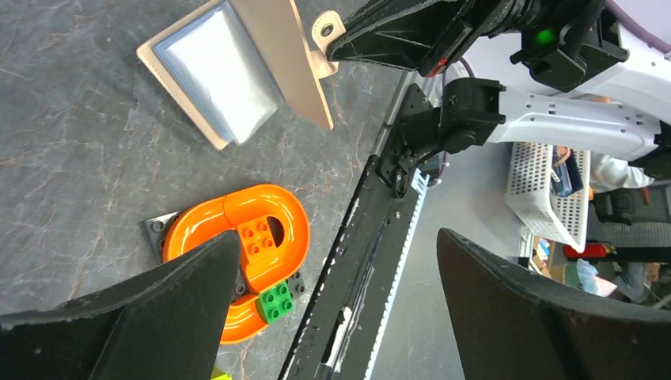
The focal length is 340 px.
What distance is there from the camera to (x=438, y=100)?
0.64m

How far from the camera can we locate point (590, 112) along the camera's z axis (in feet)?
1.40

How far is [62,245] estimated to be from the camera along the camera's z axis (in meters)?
0.25

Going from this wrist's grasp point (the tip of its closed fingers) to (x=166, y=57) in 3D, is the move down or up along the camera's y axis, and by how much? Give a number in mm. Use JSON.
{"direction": "up", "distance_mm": 121}

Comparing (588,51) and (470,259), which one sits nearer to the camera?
(470,259)

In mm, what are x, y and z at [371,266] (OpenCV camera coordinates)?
(41, 100, 457)

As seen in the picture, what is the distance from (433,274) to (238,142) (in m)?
0.39

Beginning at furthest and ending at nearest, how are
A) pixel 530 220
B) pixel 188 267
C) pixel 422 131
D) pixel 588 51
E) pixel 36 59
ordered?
1. pixel 530 220
2. pixel 422 131
3. pixel 588 51
4. pixel 36 59
5. pixel 188 267

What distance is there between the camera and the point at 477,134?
17.62 inches

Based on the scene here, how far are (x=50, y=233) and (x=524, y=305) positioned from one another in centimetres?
29.9

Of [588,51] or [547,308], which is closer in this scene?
[547,308]

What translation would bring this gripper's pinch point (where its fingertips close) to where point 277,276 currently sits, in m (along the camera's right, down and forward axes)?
(-0.060, 0.064, 0.182)

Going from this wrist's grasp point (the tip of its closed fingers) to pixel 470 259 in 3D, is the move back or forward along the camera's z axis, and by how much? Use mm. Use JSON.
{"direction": "back", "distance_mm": 41}

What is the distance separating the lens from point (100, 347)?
0.06 metres

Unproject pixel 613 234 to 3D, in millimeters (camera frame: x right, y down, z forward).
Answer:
(2572, 411, 3195)

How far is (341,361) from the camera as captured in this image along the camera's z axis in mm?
402

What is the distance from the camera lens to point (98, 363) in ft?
0.20

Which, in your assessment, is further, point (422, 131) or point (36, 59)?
point (422, 131)

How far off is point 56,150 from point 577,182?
0.96 meters

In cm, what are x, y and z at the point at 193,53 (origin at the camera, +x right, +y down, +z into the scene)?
(-11.4, -10.6, 26.2)

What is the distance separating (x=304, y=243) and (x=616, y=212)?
11.733ft

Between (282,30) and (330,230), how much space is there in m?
0.24

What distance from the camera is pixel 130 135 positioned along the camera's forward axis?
0.28 metres

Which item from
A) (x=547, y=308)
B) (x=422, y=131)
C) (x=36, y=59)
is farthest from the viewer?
(x=422, y=131)

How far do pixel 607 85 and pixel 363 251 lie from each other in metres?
0.32

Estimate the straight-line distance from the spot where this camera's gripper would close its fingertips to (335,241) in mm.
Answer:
285

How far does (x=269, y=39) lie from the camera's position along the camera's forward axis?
25.5 centimetres
